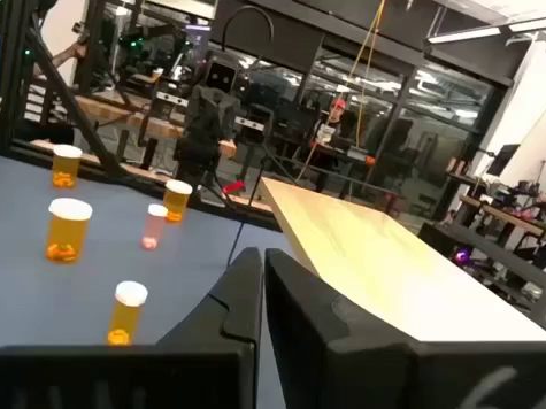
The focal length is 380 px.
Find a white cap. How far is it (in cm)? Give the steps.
Location: (69, 208)
Edges: (51, 205), (91, 213)
Size in pixels = √((91 - 51)² + (213 - 205)²) = 41 px
Real size ≈ 4.7 cm
Distance = focal length × real size / size in pixels = 380 × 4.7 / 41 = 43.6 cm
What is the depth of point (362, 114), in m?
3.785
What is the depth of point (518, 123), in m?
3.746
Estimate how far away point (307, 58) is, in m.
3.544
